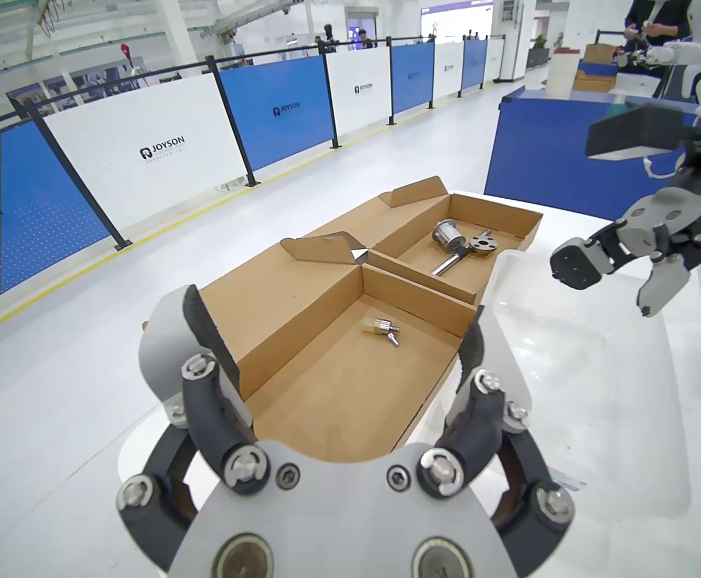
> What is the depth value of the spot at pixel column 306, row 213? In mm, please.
around 2219 mm
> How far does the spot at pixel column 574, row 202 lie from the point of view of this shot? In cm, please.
around 83.7 cm
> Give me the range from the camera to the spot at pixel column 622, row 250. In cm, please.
around 24.5 cm
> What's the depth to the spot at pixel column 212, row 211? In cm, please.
around 258.8 cm
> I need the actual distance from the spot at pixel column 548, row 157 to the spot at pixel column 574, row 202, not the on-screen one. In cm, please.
around 17.6 cm
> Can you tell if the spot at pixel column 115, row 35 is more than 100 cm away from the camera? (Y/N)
Y
